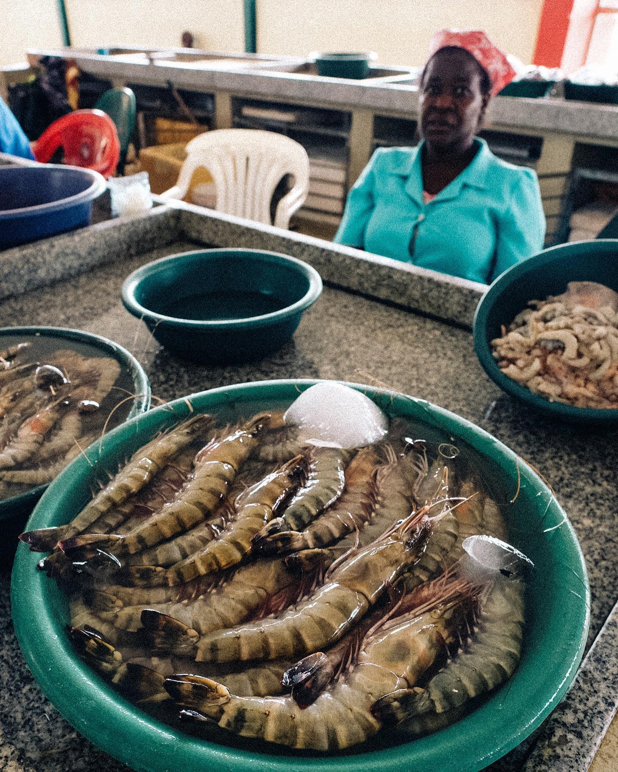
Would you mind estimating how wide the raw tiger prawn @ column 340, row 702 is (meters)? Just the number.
0.049
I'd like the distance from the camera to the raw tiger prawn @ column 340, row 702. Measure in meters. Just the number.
0.659
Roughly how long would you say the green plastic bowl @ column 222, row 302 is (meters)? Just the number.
0.269
